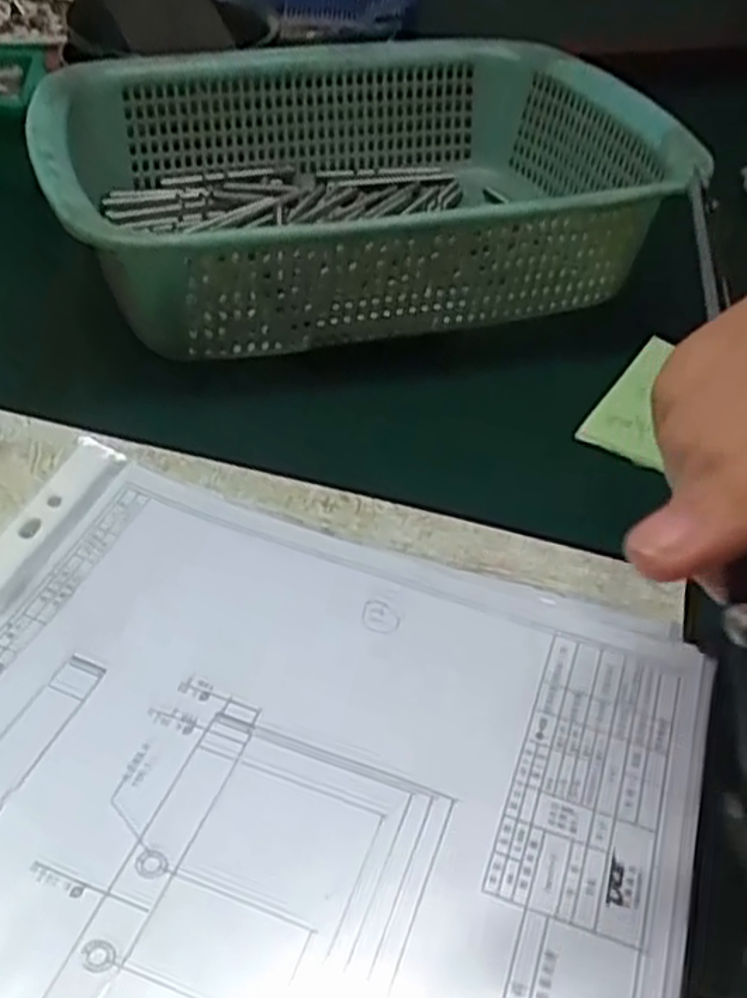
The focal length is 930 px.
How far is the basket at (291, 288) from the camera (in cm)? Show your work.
Edges: (49, 207), (713, 159)
Actual span ≈ 33.3 cm
Span in the image = √((713 − 49)² + (207 − 159)²) = 666 px
Distance from the camera = focal length × actual span ÷ span in the image = 930 × 33.3 ÷ 666 = 46.5 cm
